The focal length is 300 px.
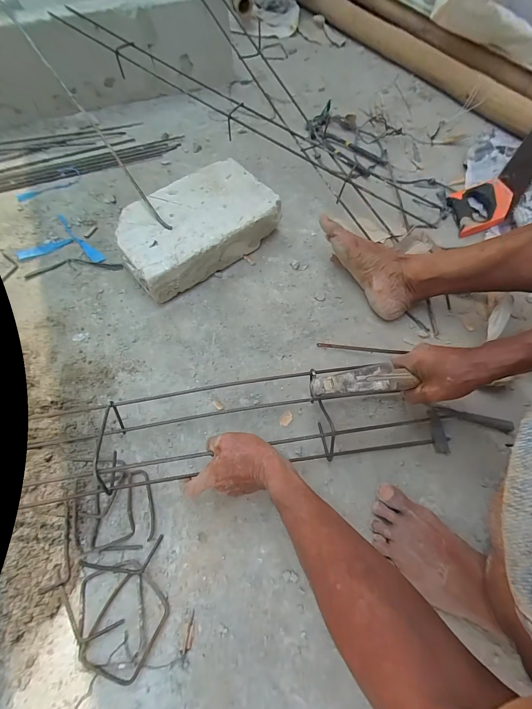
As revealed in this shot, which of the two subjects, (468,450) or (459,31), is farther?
(459,31)

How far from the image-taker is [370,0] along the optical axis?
1.190 meters

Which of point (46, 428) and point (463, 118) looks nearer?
point (46, 428)

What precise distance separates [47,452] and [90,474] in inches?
2.82

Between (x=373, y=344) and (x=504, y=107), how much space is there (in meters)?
0.869

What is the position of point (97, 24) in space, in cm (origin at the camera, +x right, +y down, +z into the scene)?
(-40.5, -79.3, 72.8)

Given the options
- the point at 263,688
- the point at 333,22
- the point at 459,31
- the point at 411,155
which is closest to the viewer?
the point at 263,688

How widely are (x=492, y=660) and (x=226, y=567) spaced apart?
1.072 feet

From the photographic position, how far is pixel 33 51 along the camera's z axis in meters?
0.732

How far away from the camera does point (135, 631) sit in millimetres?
371

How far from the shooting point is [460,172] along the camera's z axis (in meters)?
0.772

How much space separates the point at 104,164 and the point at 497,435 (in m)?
1.047

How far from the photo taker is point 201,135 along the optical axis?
835 mm

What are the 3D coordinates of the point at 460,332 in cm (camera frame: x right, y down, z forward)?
(36.1, -4.2, 56.4)

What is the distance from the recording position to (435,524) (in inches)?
15.38

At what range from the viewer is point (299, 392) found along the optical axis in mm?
509

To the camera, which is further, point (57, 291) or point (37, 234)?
point (37, 234)

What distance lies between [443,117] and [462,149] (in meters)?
0.157

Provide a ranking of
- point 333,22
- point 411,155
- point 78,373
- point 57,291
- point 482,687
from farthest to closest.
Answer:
1. point 333,22
2. point 411,155
3. point 57,291
4. point 78,373
5. point 482,687

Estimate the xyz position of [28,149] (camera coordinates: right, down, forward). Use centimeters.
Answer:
(-63.6, -55.0, 81.3)

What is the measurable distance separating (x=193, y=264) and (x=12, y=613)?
0.543 meters

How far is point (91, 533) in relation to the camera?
0.416 m

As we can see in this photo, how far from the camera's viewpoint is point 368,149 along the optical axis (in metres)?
0.815
